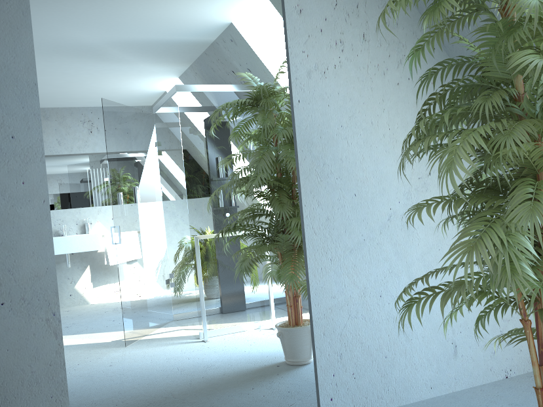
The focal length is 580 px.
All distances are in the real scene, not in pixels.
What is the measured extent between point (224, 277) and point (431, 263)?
1.11 metres

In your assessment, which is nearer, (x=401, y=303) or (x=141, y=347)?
(x=141, y=347)

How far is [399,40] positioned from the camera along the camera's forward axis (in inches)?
117

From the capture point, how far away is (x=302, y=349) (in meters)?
2.72

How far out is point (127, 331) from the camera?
2429 mm

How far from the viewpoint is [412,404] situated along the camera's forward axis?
2896 millimetres

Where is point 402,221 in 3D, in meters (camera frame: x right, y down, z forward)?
(0.66, 0.09, 2.93)

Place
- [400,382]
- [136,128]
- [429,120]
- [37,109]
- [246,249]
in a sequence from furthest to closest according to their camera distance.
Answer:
[400,382]
[246,249]
[136,128]
[37,109]
[429,120]

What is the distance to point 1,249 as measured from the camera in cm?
225

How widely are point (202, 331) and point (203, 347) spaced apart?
67 millimetres

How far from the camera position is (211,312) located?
8.42 ft

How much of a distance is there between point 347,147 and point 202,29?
0.87 metres

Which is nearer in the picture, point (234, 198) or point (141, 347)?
point (141, 347)

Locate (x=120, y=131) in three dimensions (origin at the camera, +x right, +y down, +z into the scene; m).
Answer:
(-0.63, -0.30, 2.45)

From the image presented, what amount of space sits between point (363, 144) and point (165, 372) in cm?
141

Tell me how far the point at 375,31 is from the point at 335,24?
9.0 inches

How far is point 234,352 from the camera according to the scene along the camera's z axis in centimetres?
260

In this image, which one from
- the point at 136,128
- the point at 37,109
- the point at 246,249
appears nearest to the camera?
the point at 37,109

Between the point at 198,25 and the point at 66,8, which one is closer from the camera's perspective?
the point at 66,8

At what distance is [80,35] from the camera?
7.88 ft

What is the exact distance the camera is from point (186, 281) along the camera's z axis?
99.6 inches

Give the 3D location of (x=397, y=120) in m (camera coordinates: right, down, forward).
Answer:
(0.64, -0.42, 2.94)

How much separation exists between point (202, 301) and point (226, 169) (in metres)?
0.60
